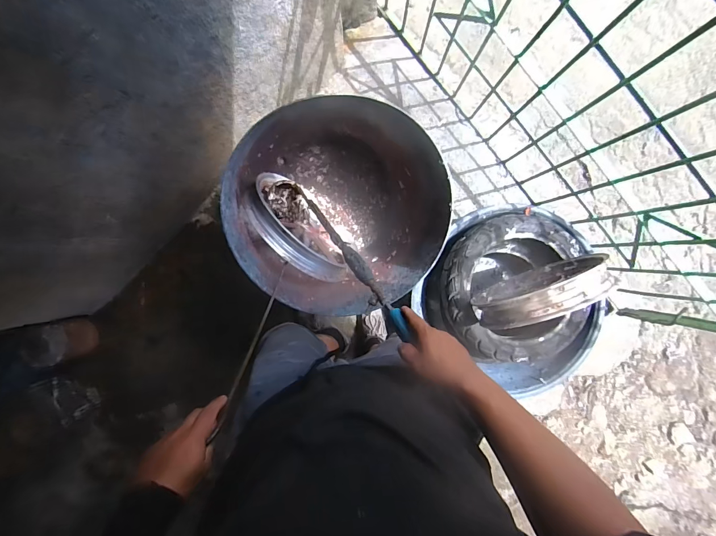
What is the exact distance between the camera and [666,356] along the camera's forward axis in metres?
1.629

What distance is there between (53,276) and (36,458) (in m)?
0.817

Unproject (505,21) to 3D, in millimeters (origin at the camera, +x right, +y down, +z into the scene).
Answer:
(584, -975, 1445)

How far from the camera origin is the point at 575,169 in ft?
5.058

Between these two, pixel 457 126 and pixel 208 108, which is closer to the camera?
pixel 208 108

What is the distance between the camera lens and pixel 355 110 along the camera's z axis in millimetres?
1132

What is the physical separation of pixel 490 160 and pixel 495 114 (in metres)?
0.203

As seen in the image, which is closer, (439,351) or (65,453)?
(439,351)

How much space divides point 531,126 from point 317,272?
118.0 cm

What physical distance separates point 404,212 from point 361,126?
30.6 cm

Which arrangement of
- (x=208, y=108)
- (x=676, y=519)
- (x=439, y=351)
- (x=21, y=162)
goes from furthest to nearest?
1. (x=676, y=519)
2. (x=208, y=108)
3. (x=21, y=162)
4. (x=439, y=351)

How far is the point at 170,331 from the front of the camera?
54.94 inches

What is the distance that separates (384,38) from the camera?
56.31 inches

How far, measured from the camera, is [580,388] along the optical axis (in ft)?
5.125

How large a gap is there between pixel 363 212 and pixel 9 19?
0.922 m

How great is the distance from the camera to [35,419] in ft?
4.040

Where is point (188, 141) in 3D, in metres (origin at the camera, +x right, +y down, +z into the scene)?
(-0.471, -0.354, 1.017)

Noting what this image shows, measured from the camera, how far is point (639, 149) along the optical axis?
1526mm

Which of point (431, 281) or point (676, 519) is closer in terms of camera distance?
point (431, 281)

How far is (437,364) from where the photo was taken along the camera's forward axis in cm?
50.1

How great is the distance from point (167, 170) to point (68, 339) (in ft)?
2.306

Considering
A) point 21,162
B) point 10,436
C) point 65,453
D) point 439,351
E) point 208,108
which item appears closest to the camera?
point 439,351

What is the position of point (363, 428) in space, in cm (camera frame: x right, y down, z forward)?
(0.5, 15.2, 34.6)
